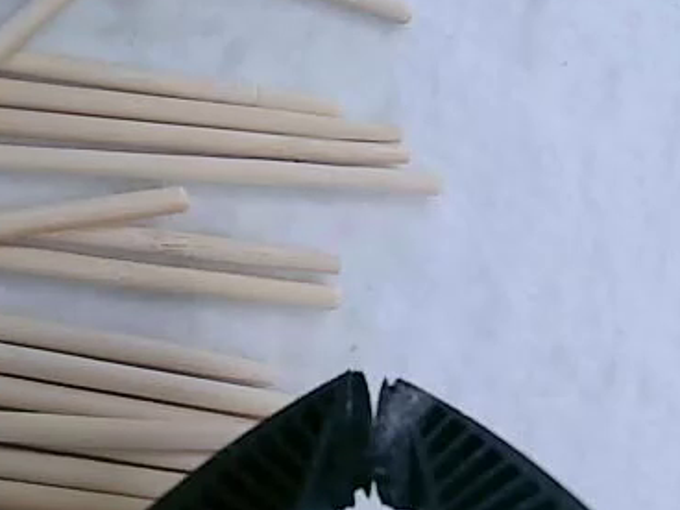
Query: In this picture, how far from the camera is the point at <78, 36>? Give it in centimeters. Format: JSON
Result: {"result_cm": 21.4}
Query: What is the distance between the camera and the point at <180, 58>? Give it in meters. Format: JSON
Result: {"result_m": 0.216}
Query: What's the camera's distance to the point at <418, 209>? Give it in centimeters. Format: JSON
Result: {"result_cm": 21.4}
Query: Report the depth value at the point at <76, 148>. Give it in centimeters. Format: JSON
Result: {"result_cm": 20.1}
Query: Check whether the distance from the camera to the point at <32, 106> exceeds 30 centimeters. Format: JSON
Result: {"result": false}
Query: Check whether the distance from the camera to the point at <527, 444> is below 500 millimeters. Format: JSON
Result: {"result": true}
